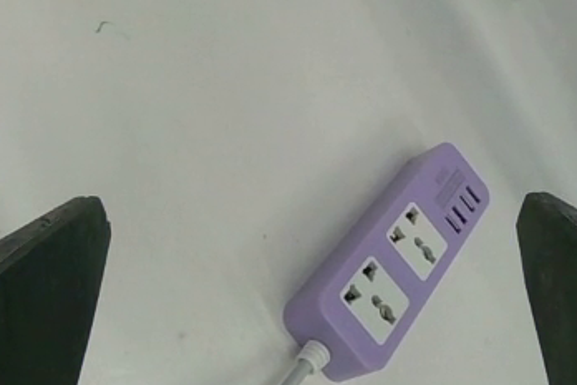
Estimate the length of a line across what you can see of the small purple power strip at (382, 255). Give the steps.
True size ≈ 5.5 cm
Edge pixels: (352, 228), (429, 296)
Size in pixels = sqrt((429 - 352)^2 + (296 - 228)^2) = 103 px
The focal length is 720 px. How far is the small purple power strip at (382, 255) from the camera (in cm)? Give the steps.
Distance = focal length * true size / size in pixels = 720 * 5.5 / 103 = 38.4 cm
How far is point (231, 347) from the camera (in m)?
0.34
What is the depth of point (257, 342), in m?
0.34
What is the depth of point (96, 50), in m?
0.36
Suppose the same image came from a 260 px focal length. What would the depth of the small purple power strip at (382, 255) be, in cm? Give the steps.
Distance = focal length * true size / size in pixels = 260 * 5.5 / 103 = 13.9 cm
